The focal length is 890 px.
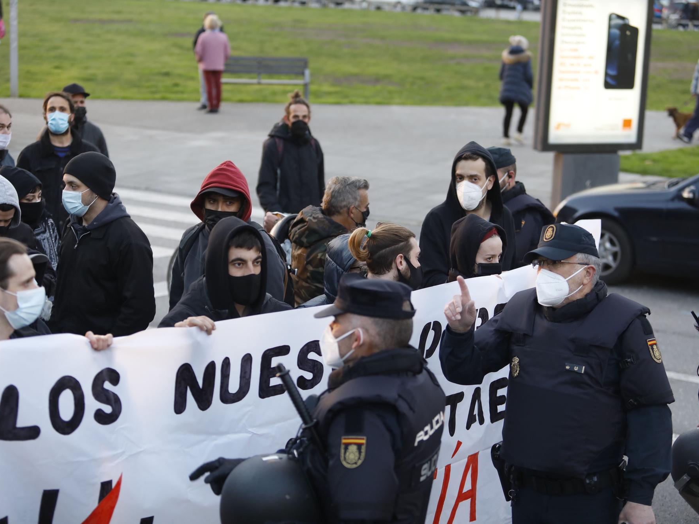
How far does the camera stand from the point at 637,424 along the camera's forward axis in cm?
359

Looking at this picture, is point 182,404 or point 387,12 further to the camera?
point 387,12

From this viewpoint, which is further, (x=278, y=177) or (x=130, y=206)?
(x=130, y=206)

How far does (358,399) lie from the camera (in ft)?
9.21

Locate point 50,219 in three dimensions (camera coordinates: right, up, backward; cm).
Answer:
(-210, 30, -631)

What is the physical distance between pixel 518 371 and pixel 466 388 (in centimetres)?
101

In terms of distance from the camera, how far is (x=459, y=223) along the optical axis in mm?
5200

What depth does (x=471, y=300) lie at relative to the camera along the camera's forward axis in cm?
369

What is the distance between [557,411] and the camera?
365cm

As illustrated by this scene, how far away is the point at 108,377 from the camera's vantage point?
379 cm

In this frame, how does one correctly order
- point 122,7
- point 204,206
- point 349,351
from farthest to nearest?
1. point 122,7
2. point 204,206
3. point 349,351

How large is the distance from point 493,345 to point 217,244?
1.42 meters

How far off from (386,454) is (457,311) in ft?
3.57

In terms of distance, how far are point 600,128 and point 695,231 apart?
3.30 meters

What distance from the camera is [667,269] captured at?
9.94 meters

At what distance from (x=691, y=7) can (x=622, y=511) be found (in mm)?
56905

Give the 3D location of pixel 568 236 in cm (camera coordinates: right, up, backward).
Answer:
(94, 11, -381)

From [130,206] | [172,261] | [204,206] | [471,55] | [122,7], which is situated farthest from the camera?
[122,7]

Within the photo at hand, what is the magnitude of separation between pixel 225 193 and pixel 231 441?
179 centimetres

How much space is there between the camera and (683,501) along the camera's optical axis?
18.0ft

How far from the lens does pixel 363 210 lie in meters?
5.76

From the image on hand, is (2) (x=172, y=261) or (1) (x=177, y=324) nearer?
(1) (x=177, y=324)

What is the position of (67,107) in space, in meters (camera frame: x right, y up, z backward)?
(-2.41, 1.33, -7.66)
